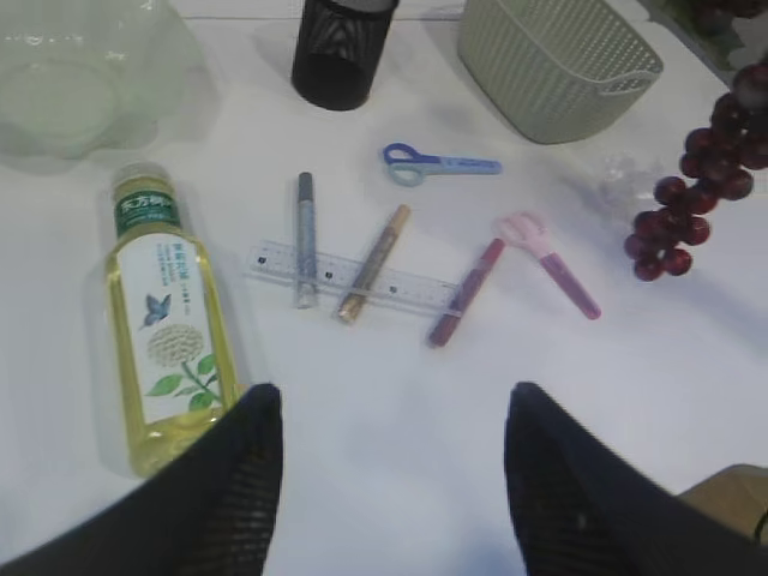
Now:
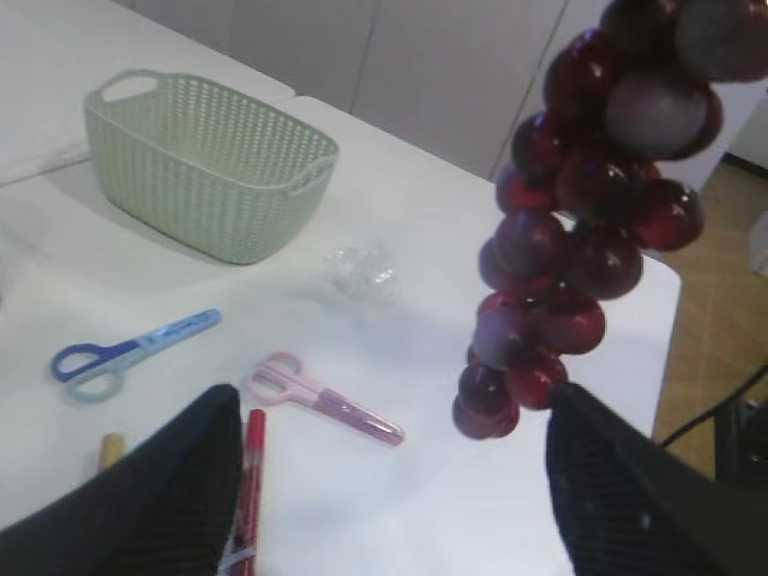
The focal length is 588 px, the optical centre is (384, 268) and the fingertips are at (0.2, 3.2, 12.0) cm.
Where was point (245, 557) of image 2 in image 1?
[454, 315]
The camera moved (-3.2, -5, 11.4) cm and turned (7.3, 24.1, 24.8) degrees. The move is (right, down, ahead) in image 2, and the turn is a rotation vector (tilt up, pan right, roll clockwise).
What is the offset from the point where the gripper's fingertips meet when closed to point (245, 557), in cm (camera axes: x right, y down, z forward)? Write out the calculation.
Same point in image 1: (454, 315)
Lens distortion: small
Corrected for the turn = (454, 315) rotated by (-7.3, -24.1, -24.8) degrees = (239, 413)
Disparity in y = 413 - 557 = -144 px
Pixels from centre = 413 - 268 = 145 px
Depth = (focal length * move down - pixels from centre * move ahead) / disparity = (588 * (-5) - 145 * 11.4) / (-144) = (-2940 - 1653) / (-144) = -4593 / (-144) = 31.9 cm
Right of the camera ~ -7.5 cm
Down from the camera ~ 15.5 cm
Offset = (right, down, depth) - fingertips = (-7.5, 15.5, 31.9) - (0.2, 3.2, 12.0) = (-7.7, 12.3, 19.9) cm
Would the fingertips close on that exact spot? no
